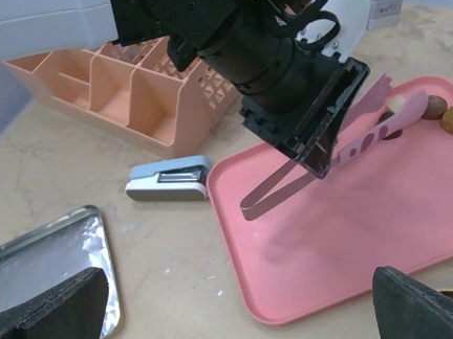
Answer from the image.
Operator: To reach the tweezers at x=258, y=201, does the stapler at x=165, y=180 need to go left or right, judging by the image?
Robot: right
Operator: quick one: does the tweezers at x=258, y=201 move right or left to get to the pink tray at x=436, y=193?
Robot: right
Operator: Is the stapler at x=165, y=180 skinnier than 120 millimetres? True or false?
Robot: True
